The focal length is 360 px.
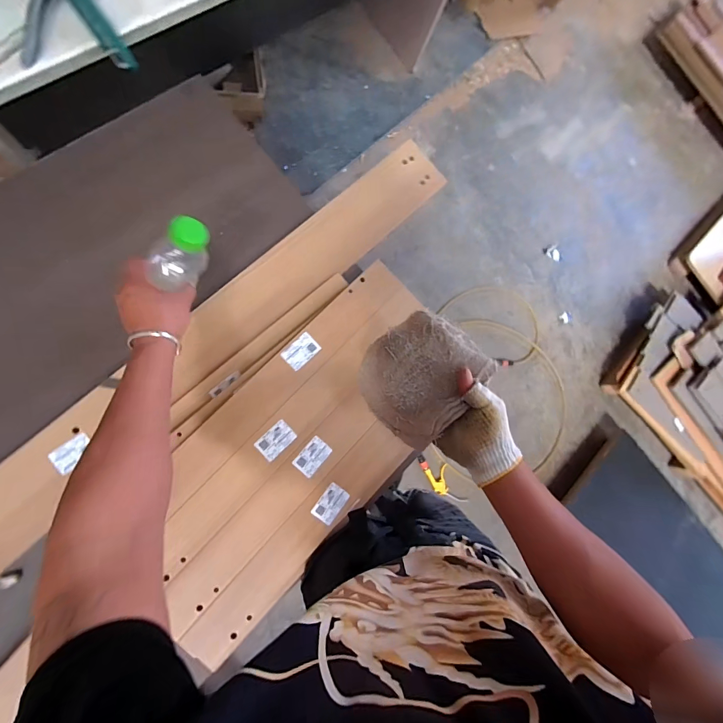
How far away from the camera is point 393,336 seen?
492 millimetres

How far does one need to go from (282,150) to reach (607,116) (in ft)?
4.921

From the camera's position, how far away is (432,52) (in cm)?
145.0

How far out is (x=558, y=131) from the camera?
1626mm

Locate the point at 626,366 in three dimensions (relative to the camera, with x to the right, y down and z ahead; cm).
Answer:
(108.1, 2.0, 148.1)

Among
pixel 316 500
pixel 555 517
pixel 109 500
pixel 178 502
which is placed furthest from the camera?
pixel 316 500

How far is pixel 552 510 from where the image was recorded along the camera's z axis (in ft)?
1.325

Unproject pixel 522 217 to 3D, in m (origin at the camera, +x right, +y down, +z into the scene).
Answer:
(0.687, -0.614, 1.552)

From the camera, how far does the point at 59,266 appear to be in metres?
0.738

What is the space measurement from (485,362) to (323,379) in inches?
11.15

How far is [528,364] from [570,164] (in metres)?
0.964

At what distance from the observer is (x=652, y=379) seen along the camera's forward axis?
1.441 m

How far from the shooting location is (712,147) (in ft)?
5.754

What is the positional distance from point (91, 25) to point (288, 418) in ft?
1.985

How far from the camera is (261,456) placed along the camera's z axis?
1.915 ft

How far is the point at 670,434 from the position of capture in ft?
4.873

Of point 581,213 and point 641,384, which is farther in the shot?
point 581,213

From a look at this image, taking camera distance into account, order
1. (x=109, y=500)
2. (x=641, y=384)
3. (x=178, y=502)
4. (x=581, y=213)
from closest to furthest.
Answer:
(x=109, y=500)
(x=178, y=502)
(x=641, y=384)
(x=581, y=213)

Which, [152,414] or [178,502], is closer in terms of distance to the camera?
[152,414]

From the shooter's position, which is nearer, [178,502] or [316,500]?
[178,502]

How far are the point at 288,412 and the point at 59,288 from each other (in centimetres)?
57.7

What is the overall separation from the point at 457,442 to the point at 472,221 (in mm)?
1322

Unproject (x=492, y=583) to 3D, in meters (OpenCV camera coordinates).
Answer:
(0.138, 0.236, 0.385)
